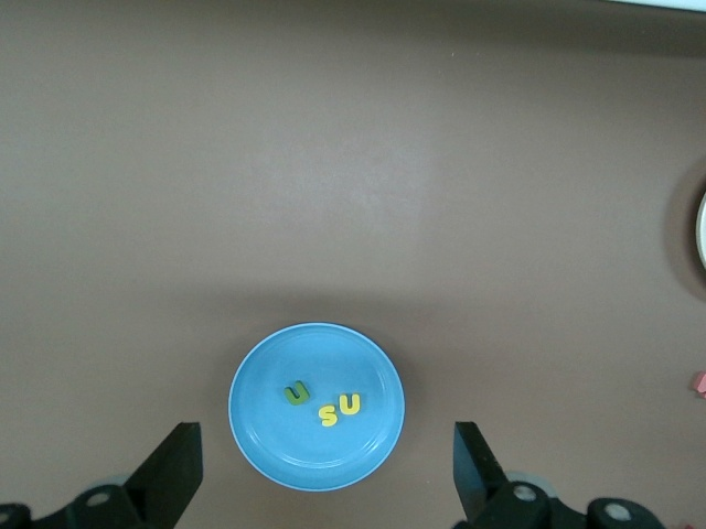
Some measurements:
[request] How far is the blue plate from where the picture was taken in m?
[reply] Approx. 0.50 metres
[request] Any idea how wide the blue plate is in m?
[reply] Approx. 0.20 metres
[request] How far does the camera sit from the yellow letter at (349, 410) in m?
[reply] Approx. 0.50 metres
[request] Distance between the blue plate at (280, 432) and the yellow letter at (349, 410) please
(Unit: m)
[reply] Approx. 0.09 metres
